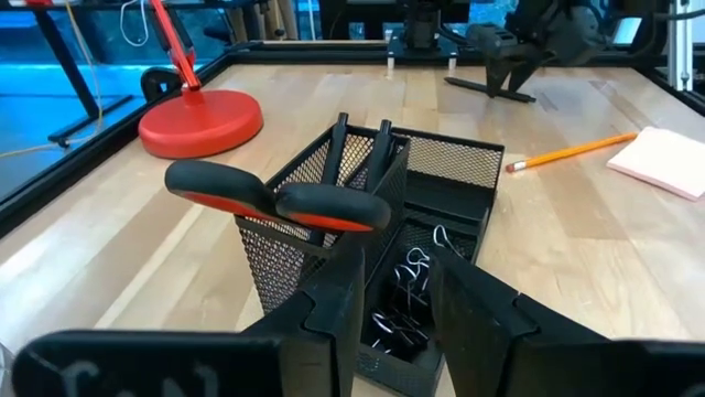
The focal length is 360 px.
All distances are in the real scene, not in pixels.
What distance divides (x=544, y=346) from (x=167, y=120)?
45.9 cm

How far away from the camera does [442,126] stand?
0.441m

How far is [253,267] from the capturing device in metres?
0.178

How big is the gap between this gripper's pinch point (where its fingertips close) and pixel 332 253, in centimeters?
4.3

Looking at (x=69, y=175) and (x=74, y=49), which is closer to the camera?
(x=69, y=175)

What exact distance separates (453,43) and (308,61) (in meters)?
0.265

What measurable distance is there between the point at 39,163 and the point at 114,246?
2.290 metres

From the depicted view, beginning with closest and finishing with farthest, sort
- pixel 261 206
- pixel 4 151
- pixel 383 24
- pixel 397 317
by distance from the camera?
1. pixel 261 206
2. pixel 397 317
3. pixel 383 24
4. pixel 4 151

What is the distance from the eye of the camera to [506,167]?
364 millimetres

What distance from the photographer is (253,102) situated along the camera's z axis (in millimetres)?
456

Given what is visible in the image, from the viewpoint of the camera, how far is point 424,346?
0.666ft

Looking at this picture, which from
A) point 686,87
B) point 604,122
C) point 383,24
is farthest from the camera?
point 383,24

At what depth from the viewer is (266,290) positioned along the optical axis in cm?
18.9

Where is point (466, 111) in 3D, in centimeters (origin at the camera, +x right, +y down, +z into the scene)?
(14.8, -12.1, 47.4)

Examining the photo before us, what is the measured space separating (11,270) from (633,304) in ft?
1.467

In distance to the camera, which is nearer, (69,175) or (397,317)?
(397,317)

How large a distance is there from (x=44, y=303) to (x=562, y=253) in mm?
374

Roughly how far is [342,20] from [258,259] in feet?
2.886

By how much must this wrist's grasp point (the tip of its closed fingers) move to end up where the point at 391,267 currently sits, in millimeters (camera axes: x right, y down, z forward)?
(13, 23, 124)

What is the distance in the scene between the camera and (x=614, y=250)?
0.267 meters

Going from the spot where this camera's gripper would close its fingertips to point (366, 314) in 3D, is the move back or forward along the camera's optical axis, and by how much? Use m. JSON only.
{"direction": "forward", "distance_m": 0.096}

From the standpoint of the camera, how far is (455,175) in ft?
1.099

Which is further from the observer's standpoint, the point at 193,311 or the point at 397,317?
the point at 193,311

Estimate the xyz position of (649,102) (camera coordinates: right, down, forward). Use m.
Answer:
(0.398, -0.137, 0.478)

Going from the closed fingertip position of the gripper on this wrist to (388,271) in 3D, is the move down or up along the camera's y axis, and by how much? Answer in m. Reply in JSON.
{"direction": "down", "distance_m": 0.025}

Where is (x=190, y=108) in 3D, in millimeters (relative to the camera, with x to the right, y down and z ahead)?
(-206, -117, 441)

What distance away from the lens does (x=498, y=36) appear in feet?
1.371
